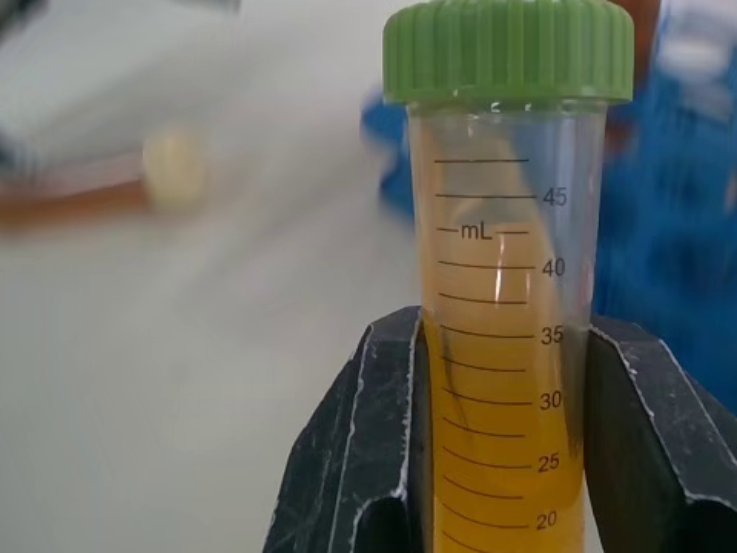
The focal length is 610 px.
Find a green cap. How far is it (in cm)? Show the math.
Location: (485, 46)
Endpoints: (384, 47), (633, 47)
Apparent span = 633 - 384 = 249 px
Real span ≈ 3.2 cm
Distance from the camera = focal length · real span / apparent span = 610 · 3.2 / 249 = 7.8 cm
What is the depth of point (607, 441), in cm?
8.2
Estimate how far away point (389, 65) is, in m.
0.080
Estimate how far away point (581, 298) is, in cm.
8.5
